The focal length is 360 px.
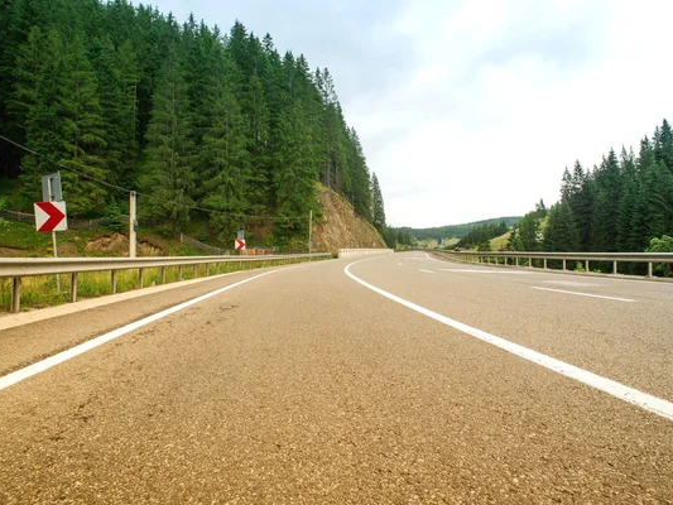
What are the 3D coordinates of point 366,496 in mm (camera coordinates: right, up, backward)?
(114, -912, -1349)

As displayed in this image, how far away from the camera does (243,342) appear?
3.97 metres

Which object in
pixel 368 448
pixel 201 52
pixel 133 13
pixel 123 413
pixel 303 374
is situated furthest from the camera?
pixel 133 13

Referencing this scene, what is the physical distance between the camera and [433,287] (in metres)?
9.25

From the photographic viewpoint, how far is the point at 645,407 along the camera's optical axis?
204 centimetres

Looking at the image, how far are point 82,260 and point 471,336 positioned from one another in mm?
7878

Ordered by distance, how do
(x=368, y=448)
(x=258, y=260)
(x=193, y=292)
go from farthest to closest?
(x=258, y=260) → (x=193, y=292) → (x=368, y=448)

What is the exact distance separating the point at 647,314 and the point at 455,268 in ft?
49.3

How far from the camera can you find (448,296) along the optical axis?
24.4 feet

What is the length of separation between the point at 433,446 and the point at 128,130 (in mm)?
58778

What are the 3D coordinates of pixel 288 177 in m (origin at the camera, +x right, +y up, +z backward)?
(-6.70, 10.53, -50.91)

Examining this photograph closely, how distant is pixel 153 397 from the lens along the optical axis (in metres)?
2.45

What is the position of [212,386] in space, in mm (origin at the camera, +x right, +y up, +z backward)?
(-888, -967, -2628)

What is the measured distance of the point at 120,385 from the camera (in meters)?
2.69

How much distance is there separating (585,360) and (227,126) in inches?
1871

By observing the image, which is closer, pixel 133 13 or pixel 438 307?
pixel 438 307

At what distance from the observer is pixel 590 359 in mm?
3041

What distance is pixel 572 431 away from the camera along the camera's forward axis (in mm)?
1821

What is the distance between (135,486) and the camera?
1.44 m

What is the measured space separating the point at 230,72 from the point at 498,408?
5825cm

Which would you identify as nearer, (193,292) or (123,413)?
(123,413)

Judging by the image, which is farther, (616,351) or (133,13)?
(133,13)

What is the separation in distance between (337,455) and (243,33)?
84.2 meters
